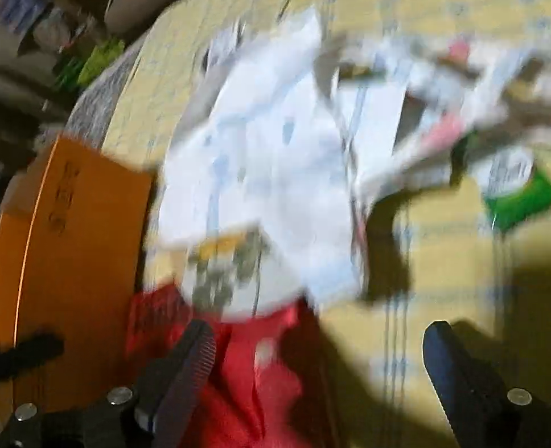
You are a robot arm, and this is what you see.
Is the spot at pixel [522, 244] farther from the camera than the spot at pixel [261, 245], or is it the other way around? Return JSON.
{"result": "spot at pixel [261, 245]"}
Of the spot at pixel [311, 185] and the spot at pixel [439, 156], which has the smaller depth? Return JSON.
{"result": "spot at pixel [439, 156]"}
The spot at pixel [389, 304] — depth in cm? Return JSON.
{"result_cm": 14.9}
